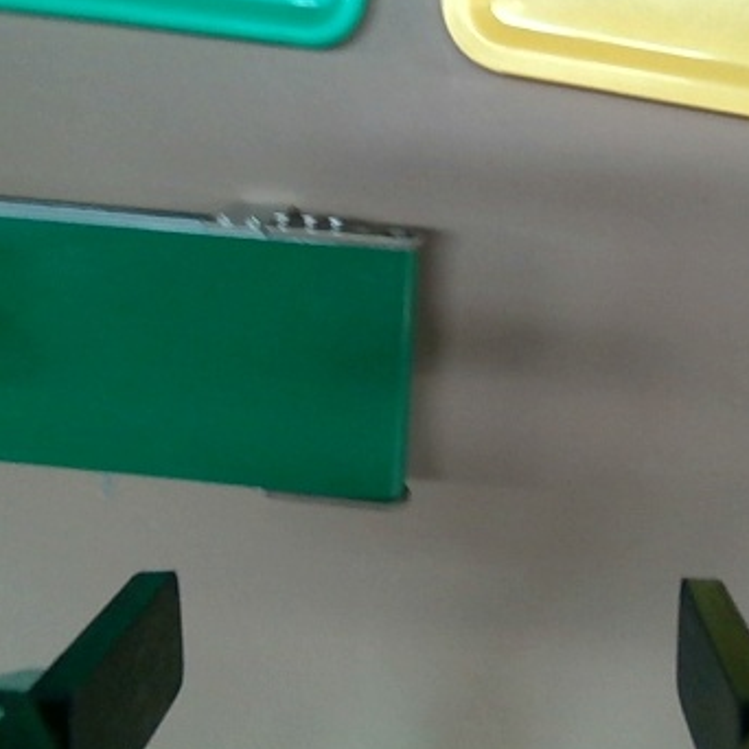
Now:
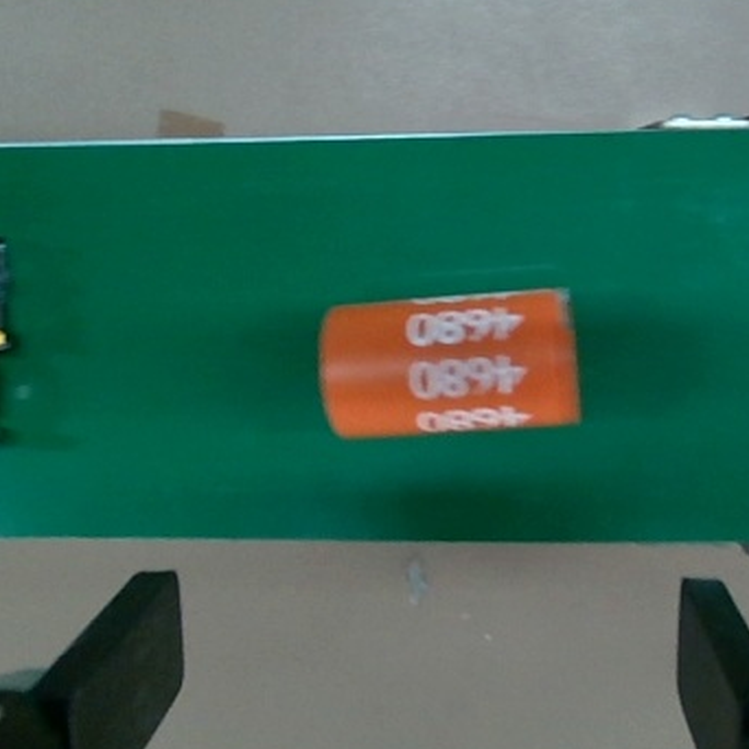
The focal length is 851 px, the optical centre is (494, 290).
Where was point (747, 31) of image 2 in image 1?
[321, 141]
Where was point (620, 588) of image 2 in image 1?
[239, 499]
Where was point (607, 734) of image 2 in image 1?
[233, 591]
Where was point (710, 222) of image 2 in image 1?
[236, 290]
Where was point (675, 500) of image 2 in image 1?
[220, 457]
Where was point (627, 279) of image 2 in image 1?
[184, 320]
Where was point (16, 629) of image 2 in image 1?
out of view
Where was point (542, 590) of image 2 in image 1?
[187, 495]
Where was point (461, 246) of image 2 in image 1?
[78, 289]
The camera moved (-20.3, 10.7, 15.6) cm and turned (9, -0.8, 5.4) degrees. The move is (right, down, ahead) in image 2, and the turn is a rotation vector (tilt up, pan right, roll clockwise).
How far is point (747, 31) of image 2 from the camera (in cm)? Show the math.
In image 1: (321, 141)
Lens distortion: small
Corrected for the turn = (321, 141) rotated by (-9, 0.8, -5.4) degrees = (329, 292)
Disparity in x = 329 − 747 = -418 px
Pixels from centre = 329 − 494 = -165 px
Depth = (focal length × move right − pixels from centre × move ahead) / disparity = (851 × (-20.3) − (-165) × 15.6) / (-418) = (-17275.3 − (-2574)) / (-418) = -14701.3 / (-418) = 35.2 cm
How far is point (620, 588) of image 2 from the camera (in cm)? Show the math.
In image 1: (239, 499)
Lens distortion: small
Corrected for the turn = (239, 499) rotated by (-9, 0.8, -5.4) degrees = (266, 671)
Disparity in x = 266 − 620 = -354 px
Pixels from centre = 266 − 494 = -228 px
Depth = (focal length × move right − pixels from centre × move ahead) / disparity = (851 × (-20.3) − (-228) × 15.6) / (-354) = (-17275.3 − (-3556.8)) / (-354) = -13718.5 / (-354) = 38.8 cm
